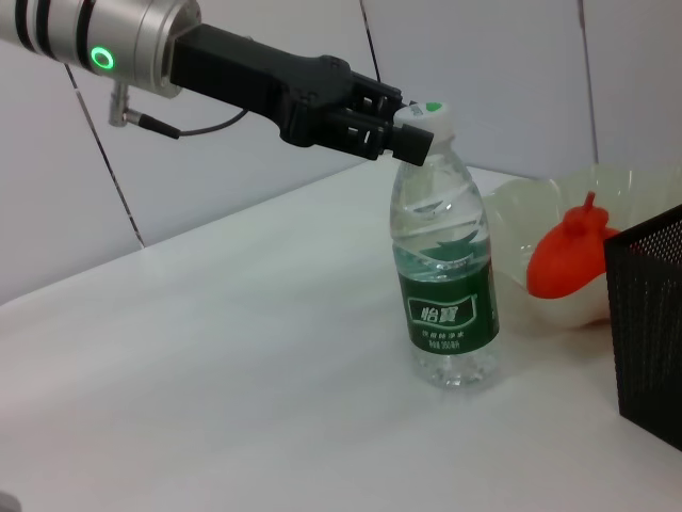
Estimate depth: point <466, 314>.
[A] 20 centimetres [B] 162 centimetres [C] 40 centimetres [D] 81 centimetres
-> C
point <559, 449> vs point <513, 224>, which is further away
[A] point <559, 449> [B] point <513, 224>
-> B
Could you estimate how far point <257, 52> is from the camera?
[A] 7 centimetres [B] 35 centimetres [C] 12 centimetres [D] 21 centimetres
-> B
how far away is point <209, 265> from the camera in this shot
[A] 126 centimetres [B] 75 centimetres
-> B
